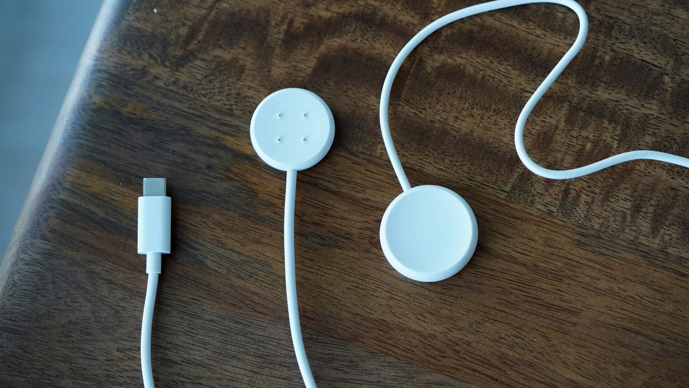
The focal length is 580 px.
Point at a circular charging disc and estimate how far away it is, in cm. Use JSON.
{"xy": [429, 233], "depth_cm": 20.2}
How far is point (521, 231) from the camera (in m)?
0.206
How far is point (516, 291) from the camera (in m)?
0.201
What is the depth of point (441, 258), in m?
0.199
